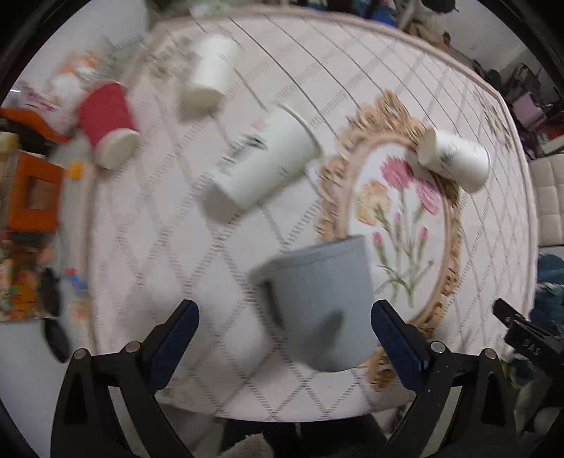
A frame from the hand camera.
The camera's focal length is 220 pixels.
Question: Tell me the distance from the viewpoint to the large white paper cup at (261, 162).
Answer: Around 7 in.

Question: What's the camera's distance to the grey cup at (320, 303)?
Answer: Around 6 in.

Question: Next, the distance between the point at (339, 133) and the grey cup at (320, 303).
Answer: Around 8 in.

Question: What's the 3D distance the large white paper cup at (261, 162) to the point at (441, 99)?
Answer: Around 14 in.

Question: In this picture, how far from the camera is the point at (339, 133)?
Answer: Around 9 in.

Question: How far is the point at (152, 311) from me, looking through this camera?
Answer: Around 8 in.

